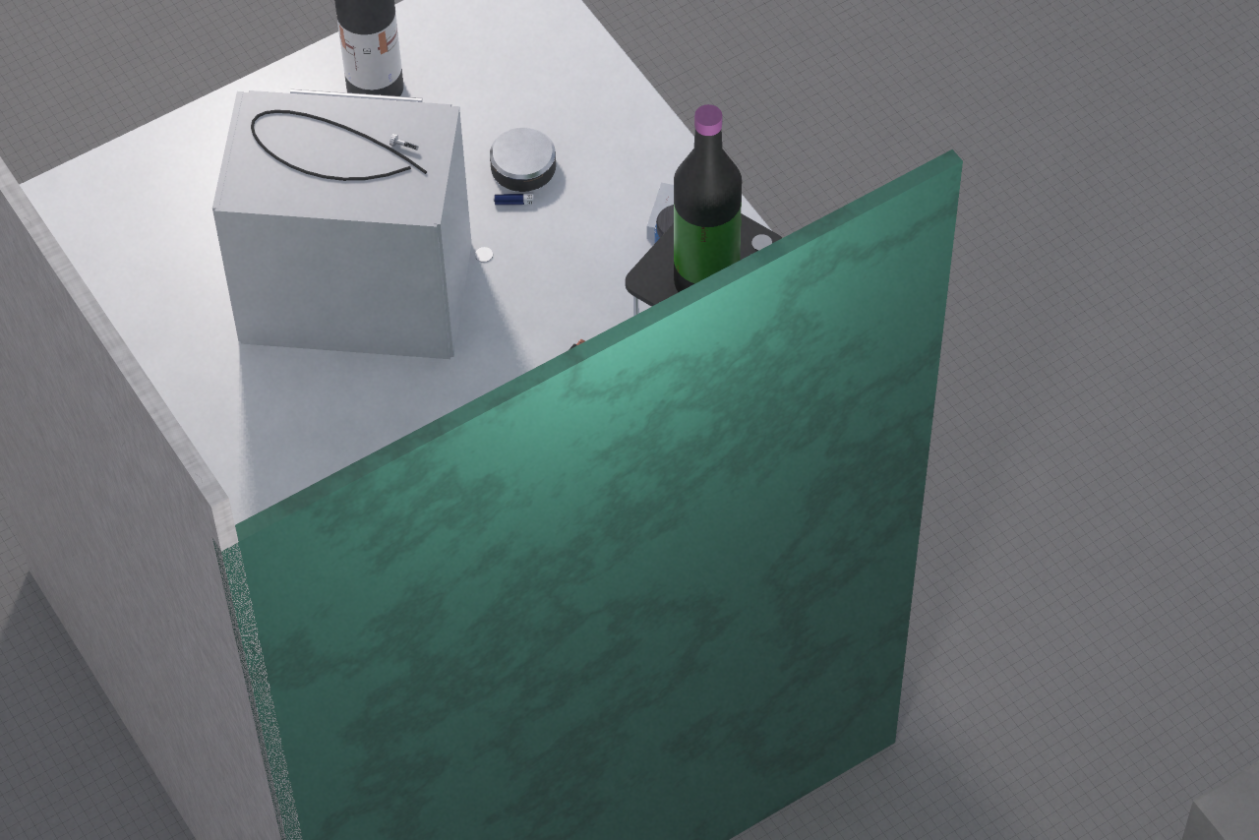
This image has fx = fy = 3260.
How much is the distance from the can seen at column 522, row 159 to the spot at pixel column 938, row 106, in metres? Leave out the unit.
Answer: 1.36
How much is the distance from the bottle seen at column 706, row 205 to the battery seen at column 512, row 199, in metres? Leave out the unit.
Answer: 0.64
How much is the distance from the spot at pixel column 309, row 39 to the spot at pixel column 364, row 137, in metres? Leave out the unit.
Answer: 1.61
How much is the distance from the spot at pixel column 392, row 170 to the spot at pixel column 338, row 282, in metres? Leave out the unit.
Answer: 0.16
